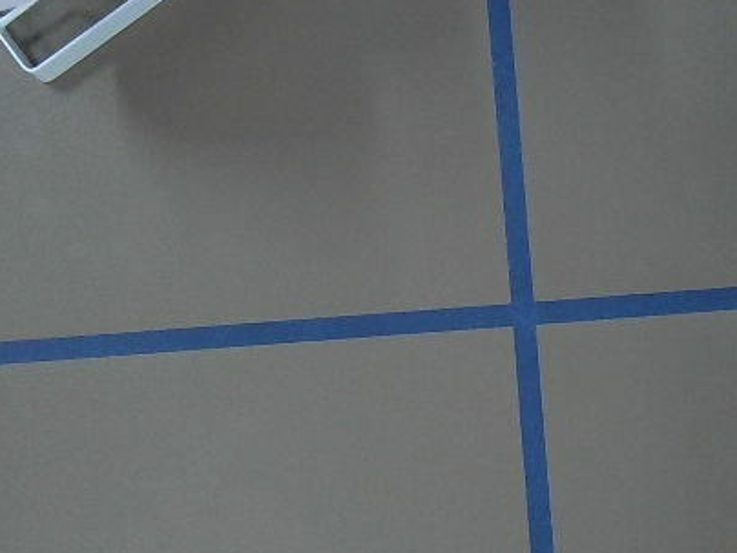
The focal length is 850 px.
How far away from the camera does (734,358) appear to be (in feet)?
1.15

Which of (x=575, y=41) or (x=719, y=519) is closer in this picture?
(x=719, y=519)

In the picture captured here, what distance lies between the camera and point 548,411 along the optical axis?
0.36 m

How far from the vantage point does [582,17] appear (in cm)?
37.3

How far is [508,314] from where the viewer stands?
36.4 centimetres

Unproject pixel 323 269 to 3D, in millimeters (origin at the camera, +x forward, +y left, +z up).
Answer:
(375, 19, 3)

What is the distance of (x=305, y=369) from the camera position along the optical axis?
1.219 feet

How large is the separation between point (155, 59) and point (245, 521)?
0.21 meters

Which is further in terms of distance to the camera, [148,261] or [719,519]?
[148,261]

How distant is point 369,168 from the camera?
1.235 ft

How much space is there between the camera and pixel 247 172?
0.38 m

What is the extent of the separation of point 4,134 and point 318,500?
0.701 feet

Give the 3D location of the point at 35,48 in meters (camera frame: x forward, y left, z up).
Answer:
(0.396, 0.147, 0.101)

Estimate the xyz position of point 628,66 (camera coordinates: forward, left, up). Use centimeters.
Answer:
(36.8, -11.4, 9.3)

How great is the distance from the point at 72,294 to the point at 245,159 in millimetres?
96

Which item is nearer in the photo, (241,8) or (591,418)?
(591,418)

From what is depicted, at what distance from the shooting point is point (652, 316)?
35.7 centimetres

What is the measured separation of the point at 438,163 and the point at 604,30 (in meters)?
0.09

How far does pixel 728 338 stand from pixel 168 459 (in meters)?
0.25

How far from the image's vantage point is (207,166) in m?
0.39

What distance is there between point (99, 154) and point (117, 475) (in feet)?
0.46
